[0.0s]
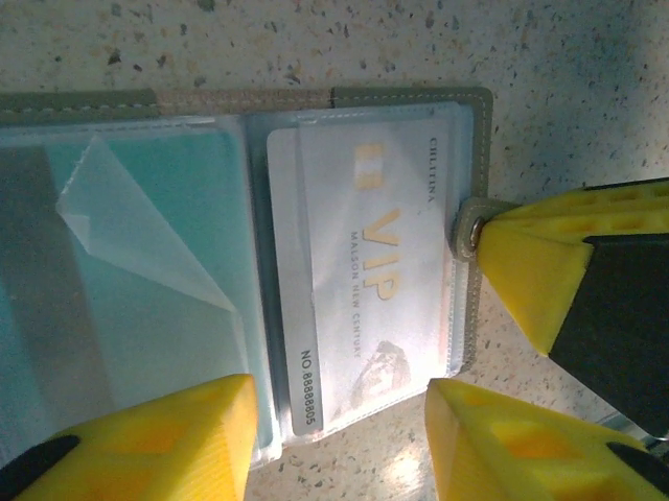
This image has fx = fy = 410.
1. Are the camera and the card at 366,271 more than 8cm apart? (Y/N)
Y
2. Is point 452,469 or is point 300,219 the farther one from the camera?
point 300,219
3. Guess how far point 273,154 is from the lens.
9cm
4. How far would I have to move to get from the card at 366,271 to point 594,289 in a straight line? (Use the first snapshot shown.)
6cm
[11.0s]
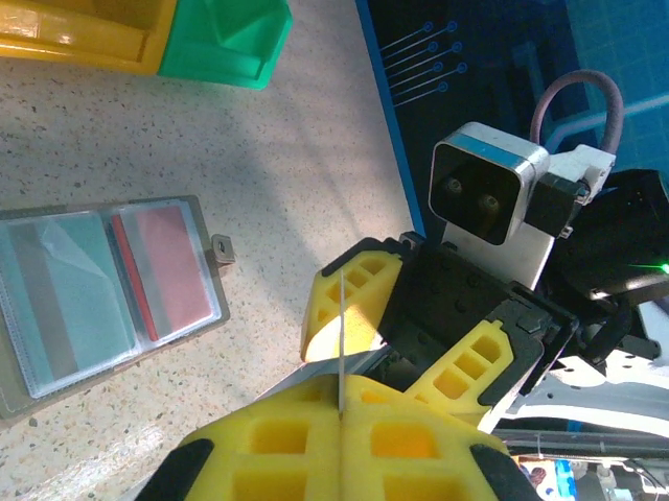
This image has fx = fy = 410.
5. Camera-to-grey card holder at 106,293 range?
24cm
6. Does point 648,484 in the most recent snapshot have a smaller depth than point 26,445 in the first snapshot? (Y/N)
N
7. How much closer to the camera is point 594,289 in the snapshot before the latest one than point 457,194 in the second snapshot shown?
8cm
